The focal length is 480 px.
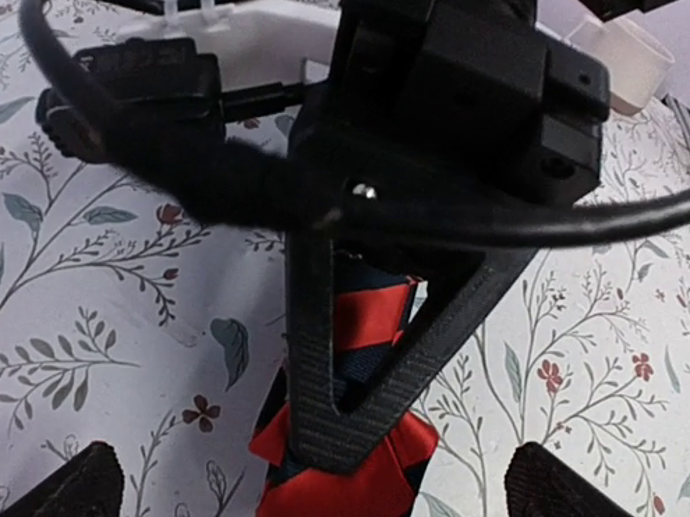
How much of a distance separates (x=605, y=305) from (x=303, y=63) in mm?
216

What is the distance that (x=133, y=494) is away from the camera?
0.127 m

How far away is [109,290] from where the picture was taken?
0.165 meters

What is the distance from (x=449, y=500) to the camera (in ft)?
0.515

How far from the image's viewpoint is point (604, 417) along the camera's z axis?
0.651 ft

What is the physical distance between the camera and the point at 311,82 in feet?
0.432

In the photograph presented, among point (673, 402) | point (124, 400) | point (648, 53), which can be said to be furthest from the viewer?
point (648, 53)

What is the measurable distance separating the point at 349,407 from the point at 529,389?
12.3 centimetres

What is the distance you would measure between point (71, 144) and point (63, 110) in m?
0.021

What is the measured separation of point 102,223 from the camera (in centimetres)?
18.1

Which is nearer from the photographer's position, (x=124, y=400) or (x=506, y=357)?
(x=124, y=400)

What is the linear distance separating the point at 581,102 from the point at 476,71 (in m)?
0.026

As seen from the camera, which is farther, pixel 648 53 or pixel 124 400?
pixel 648 53

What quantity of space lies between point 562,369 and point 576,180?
0.143 meters

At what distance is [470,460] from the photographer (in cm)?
16.9

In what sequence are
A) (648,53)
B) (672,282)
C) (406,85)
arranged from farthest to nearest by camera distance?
(648,53) → (672,282) → (406,85)

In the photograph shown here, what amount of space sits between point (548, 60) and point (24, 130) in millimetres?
231

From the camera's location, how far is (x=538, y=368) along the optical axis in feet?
0.672

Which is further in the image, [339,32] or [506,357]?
[506,357]

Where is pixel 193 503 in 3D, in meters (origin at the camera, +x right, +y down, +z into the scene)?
(-0.047, 0.078, 0.132)

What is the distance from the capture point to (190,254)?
0.609 feet

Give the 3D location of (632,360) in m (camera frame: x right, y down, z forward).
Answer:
(0.158, 0.057, 0.226)

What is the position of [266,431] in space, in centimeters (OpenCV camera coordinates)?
(-2.0, 4.5, 11.8)
